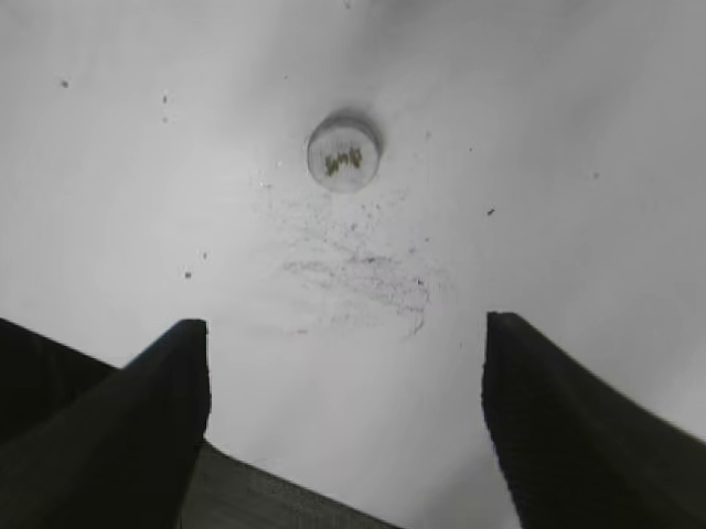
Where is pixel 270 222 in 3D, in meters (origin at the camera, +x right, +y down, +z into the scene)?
(-0.037, -0.010, 0.234)

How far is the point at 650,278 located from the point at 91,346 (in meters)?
0.263

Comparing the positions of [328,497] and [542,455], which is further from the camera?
[328,497]

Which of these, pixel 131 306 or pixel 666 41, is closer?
pixel 666 41

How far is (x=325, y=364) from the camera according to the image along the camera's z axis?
0.268 metres

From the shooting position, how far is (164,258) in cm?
24.1

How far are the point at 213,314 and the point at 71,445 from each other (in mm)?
184

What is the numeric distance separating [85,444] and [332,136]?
0.501 feet

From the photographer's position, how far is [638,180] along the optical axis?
8.96 inches

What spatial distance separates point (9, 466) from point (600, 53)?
0.712 ft

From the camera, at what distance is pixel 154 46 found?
0.664 feet

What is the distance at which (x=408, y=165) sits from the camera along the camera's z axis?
0.224 meters

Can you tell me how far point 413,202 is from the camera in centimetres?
23.1

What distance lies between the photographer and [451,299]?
25.2 cm

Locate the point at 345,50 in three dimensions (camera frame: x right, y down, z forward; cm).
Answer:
(-0.4, -7.3, 20.4)

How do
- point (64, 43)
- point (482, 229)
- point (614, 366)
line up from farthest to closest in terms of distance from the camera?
point (614, 366)
point (482, 229)
point (64, 43)

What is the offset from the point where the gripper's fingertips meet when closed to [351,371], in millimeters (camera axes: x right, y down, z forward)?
(-1, 38, 149)

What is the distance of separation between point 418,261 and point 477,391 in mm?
82

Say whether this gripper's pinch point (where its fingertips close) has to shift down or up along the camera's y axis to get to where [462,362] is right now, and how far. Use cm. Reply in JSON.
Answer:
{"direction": "down", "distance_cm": 3.3}

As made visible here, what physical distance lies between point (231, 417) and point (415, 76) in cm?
19.2

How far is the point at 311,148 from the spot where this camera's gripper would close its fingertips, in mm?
109

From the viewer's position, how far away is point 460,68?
207mm

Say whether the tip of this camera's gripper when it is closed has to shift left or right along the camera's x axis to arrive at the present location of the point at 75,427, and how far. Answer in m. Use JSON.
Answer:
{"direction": "left", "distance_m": 0.038}

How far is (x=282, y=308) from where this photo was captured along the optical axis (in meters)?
0.253

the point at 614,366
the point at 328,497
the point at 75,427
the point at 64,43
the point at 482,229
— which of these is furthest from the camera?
the point at 328,497

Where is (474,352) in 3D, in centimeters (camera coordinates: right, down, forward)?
(5.8, 5.3, 26.5)

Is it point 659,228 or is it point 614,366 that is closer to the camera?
point 659,228
